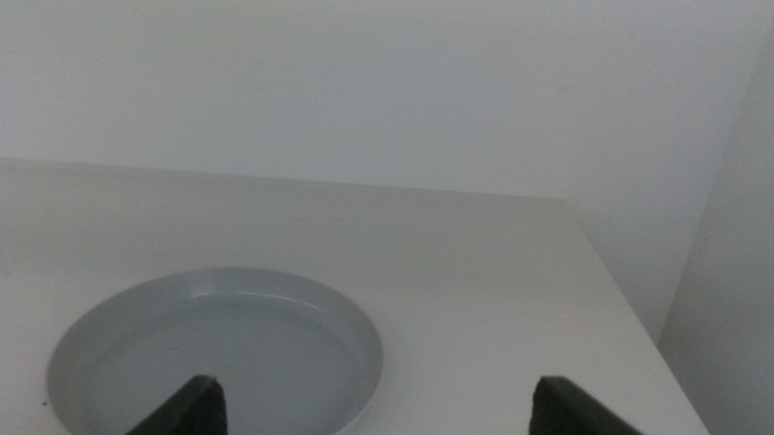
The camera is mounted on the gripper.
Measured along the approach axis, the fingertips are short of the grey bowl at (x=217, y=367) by 0.24 meters.
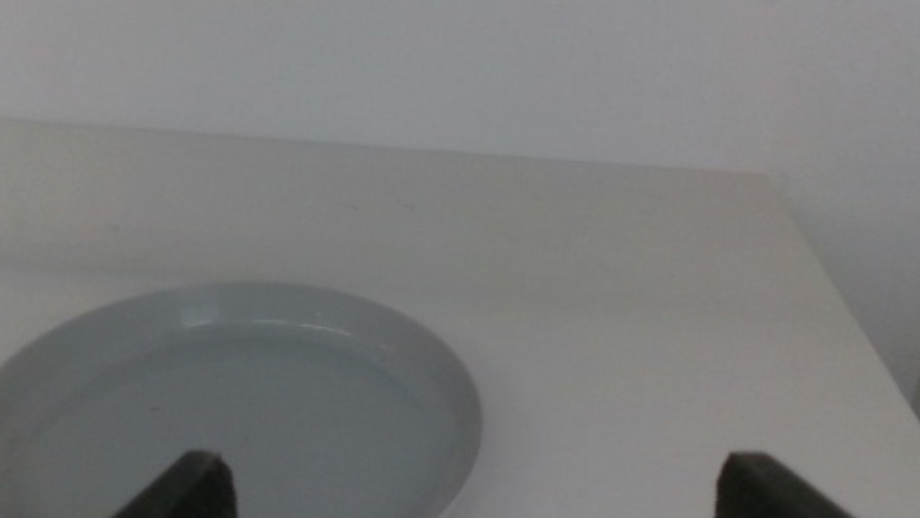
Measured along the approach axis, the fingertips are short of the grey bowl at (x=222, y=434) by 0.24 meters.
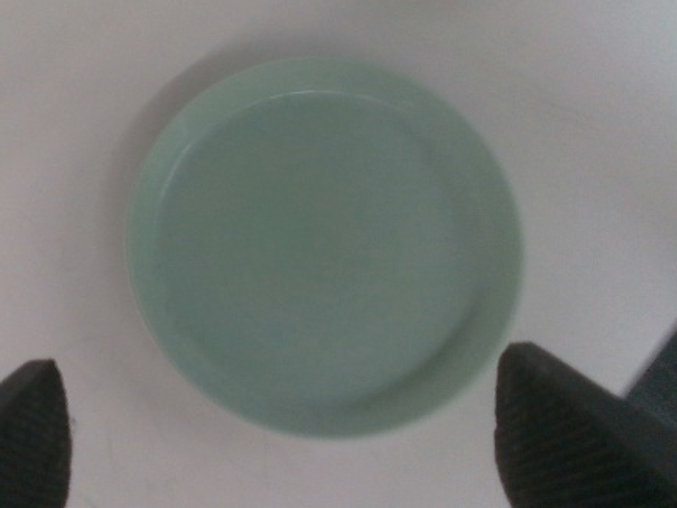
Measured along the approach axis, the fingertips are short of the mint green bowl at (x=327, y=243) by 0.23 meters.
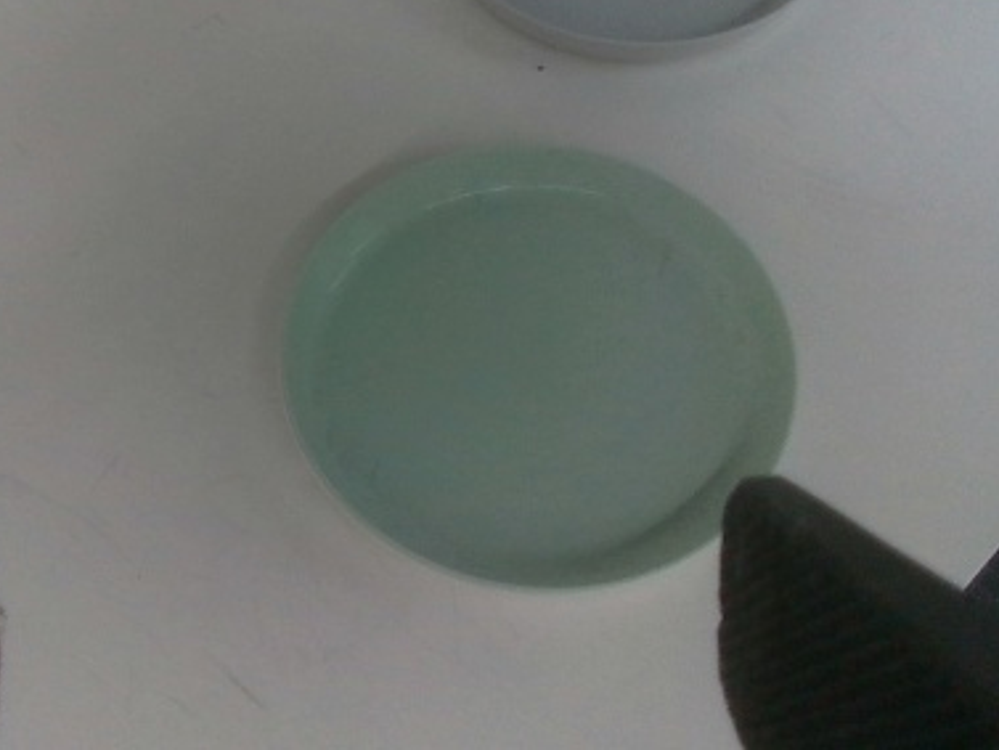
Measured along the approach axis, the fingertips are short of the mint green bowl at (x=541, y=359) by 0.34 meters.
